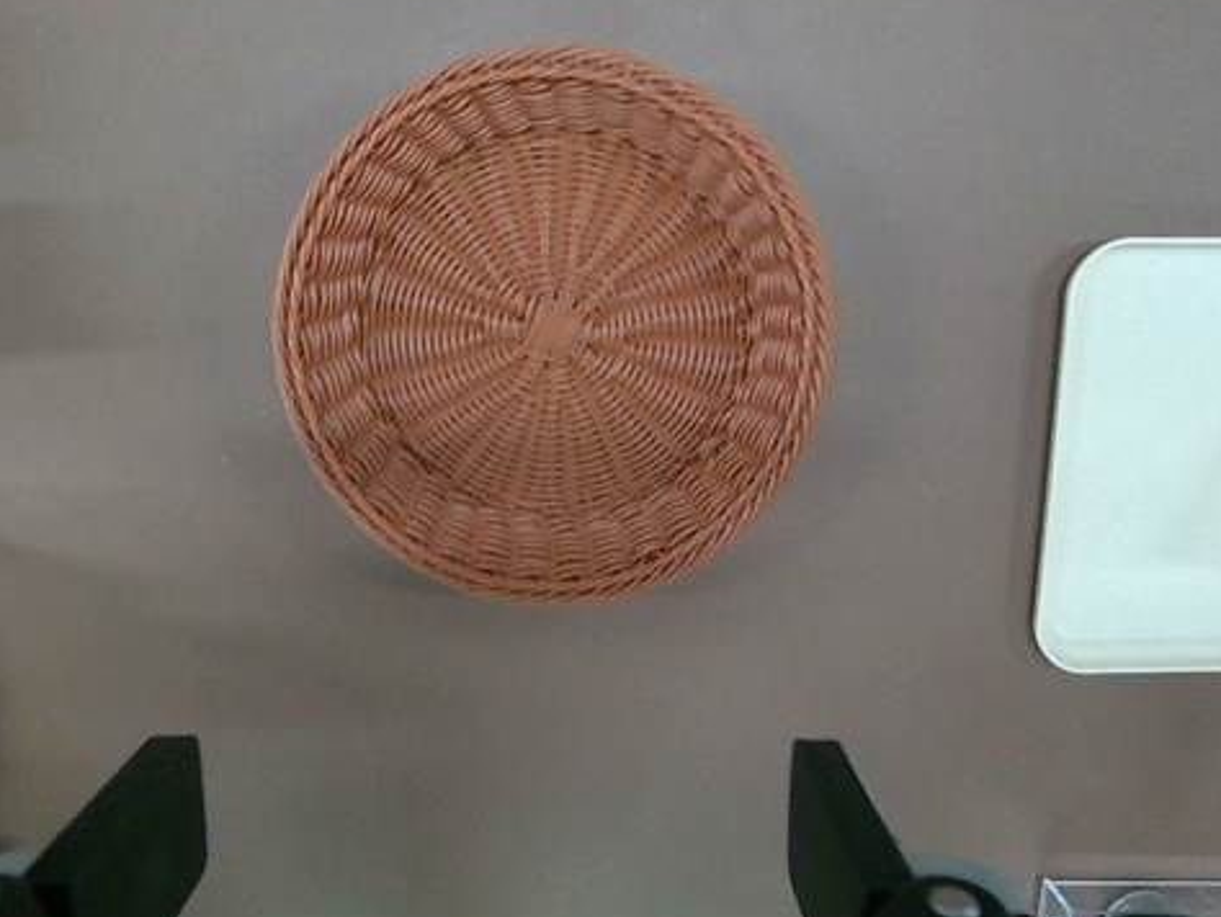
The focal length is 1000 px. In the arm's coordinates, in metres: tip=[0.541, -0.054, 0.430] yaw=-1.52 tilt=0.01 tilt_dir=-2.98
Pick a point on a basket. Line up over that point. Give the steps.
Basket: at (557, 315)
Going straight down, the gripper lands at: (552, 398)
Offset right in the picture ~ 0.003 m
Offset up in the picture ~ 0.048 m
Picture right, in the arm's axes = (cos(yaw), sin(yaw)) = (cos(-1.52), sin(-1.52)) = (0.051, -0.999)
Picture up, in the arm's axes = (-sin(yaw), cos(yaw)) = (0.999, 0.051)
Move = offset right * picture right + offset up * picture up = 0.003 * (0.051, -0.999) + 0.048 * (0.999, 0.051) = (0.048, -0.001) m
New position = tip + move = (0.541, -0.054) + (0.048, -0.001) = (0.589, -0.055) m
Length of the move = sqrt(0.048**2 + (-0.001)**2) = 0.048 m
Already lined up (within 0.02 m)? 0.048 >= 0.02, so no
